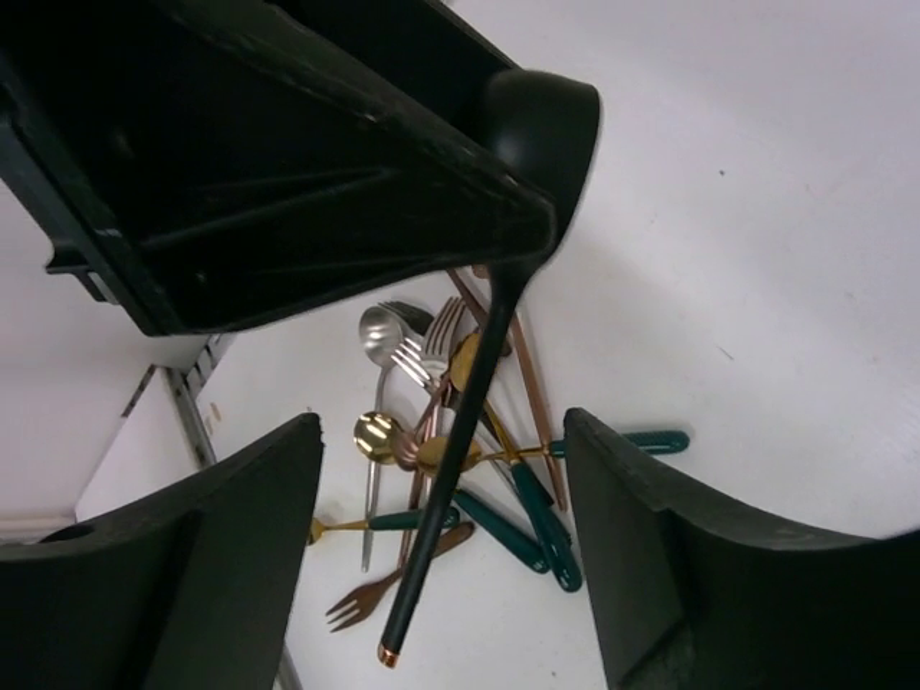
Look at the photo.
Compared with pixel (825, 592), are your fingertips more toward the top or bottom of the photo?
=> top
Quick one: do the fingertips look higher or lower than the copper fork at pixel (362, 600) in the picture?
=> higher
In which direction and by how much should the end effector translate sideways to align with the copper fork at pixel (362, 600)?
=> left: 73 mm
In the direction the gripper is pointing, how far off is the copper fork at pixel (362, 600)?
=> 53 mm
